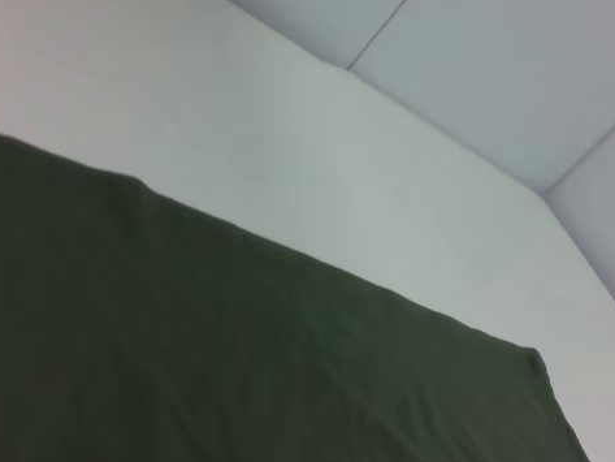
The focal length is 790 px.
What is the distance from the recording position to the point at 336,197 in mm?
629

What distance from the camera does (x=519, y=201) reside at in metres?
1.006

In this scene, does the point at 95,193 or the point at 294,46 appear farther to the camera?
the point at 294,46

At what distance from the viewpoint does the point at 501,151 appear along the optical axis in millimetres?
1040

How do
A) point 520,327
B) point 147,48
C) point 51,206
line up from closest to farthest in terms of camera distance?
1. point 51,206
2. point 147,48
3. point 520,327

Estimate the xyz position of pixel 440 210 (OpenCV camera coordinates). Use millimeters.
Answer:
(129, -20, 777)

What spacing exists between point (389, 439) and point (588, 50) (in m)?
0.685

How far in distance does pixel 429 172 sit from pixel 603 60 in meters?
0.302

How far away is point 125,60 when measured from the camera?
55.1cm

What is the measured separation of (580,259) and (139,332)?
0.761 m

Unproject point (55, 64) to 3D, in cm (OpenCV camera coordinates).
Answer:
(-15.5, -10.2, 48.2)

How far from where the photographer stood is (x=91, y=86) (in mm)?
493

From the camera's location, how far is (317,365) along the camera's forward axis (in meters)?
0.437

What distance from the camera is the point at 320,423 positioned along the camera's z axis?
40.3 cm

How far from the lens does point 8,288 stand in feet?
1.064

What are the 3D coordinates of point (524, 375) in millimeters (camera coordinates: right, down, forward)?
(164, 109, 609)

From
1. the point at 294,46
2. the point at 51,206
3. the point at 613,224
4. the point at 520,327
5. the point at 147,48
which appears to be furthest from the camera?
the point at 613,224

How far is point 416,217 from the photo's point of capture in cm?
71.7

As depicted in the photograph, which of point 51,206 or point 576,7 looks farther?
point 576,7

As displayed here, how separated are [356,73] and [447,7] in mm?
124

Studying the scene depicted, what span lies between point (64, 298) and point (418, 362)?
254mm

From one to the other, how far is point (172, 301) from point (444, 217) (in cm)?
43.1

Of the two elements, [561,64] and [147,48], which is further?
[561,64]
